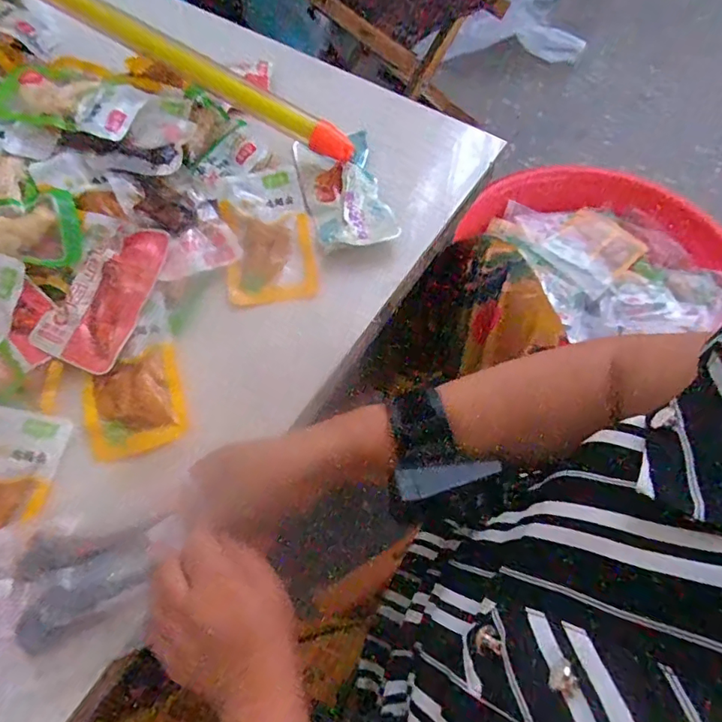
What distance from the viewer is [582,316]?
0.806 metres

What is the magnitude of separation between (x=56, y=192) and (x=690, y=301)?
887 mm

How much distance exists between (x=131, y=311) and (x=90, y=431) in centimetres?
10.7

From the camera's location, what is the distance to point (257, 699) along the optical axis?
0.277 metres

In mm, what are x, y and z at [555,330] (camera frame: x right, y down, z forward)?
(199, -31, 513)

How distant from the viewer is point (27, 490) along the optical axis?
0.378 meters

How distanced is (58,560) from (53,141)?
0.383 m

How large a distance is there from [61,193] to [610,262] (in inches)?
32.21

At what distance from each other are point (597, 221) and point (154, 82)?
0.749 metres

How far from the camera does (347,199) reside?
493mm

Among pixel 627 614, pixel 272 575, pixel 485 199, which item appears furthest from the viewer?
pixel 485 199

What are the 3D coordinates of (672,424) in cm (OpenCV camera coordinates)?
(13.2, 2.7, 21.2)

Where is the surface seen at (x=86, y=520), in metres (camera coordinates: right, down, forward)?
(-0.201, 0.117, 0.365)

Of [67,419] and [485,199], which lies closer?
[67,419]

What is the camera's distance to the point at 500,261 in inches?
21.32

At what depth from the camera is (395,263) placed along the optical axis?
473 mm

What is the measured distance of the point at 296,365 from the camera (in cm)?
44.0

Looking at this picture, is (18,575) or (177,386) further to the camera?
(177,386)

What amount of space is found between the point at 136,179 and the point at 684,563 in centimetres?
51.2

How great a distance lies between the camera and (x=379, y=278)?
472mm

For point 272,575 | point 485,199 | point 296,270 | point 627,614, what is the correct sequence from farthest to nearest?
point 485,199 > point 296,270 > point 272,575 > point 627,614

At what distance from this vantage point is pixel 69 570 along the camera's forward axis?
344 millimetres

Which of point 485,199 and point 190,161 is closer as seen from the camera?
point 190,161
